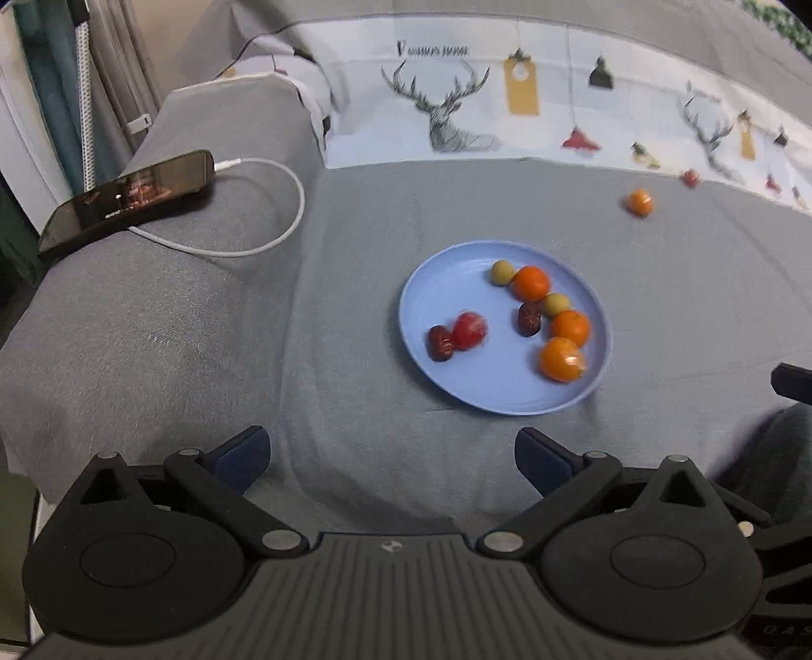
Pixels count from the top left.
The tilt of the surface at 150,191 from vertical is 82°.
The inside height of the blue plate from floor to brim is 20 millimeters.
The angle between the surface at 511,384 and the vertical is 90°.
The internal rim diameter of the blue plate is 182 millimeters.
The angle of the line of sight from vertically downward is 36°.
